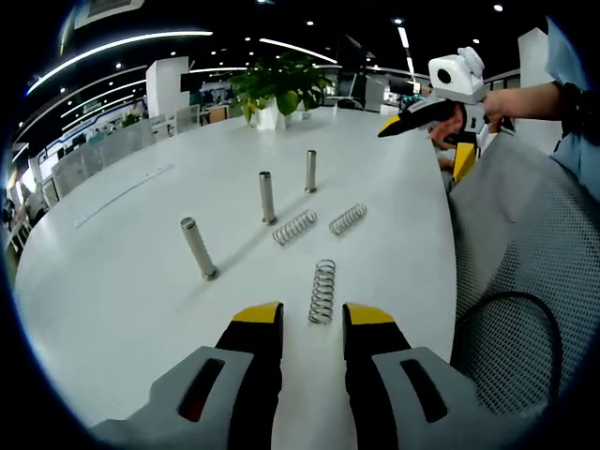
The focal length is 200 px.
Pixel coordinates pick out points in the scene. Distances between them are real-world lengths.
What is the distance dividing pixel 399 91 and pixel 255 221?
18.362 ft

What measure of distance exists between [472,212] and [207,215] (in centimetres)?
35.6

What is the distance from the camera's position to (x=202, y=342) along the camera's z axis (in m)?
0.11

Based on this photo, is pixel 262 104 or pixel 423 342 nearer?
pixel 423 342

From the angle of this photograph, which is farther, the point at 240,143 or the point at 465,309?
the point at 240,143

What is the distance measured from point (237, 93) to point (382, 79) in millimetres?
5895

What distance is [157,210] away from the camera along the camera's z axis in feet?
0.79

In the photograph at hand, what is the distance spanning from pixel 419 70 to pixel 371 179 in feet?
21.13

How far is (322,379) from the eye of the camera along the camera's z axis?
9.2cm

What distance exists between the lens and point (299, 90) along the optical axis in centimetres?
58.7

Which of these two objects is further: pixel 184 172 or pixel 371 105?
pixel 371 105

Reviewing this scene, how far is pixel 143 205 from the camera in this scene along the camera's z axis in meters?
0.25

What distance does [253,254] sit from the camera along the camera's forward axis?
0.593ft

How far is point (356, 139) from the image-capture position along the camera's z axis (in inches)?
22.33

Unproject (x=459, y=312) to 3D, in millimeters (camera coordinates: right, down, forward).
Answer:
(154, 94, 140)

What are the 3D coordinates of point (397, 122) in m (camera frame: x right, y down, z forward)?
(0.143, -0.154, 0.265)

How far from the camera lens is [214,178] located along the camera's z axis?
0.32 meters
